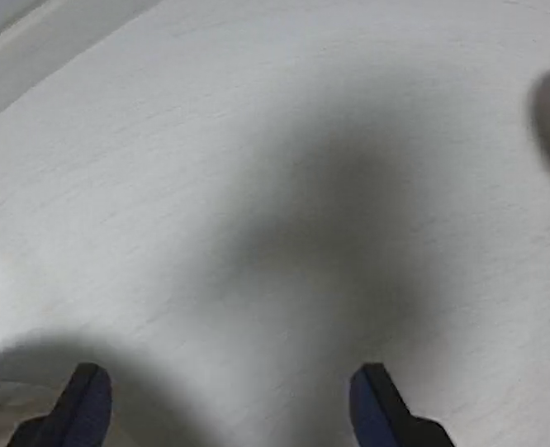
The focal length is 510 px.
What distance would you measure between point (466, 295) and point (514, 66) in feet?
0.498

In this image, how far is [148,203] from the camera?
0.801 feet

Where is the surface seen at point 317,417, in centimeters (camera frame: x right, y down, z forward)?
(1.8, 7.9, 20.0)

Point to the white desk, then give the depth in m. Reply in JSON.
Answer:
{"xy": [239, 196], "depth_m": 0.243}

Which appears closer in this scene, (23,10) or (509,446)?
(509,446)

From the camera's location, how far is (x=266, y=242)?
0.765 feet

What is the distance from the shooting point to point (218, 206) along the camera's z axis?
0.241 m

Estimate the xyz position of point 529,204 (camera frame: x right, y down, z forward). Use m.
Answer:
(0.131, -0.010, 0.240)

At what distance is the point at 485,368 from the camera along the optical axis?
20.7cm

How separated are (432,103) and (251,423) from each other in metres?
0.187

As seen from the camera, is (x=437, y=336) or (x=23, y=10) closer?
(x=437, y=336)

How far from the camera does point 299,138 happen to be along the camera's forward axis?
25.7 centimetres

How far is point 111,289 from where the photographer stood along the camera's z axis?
230mm

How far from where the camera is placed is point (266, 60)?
0.281 m

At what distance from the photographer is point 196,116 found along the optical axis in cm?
26.4

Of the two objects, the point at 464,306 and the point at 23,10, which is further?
the point at 23,10

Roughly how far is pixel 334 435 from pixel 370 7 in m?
0.248

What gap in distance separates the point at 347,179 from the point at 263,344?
0.089m
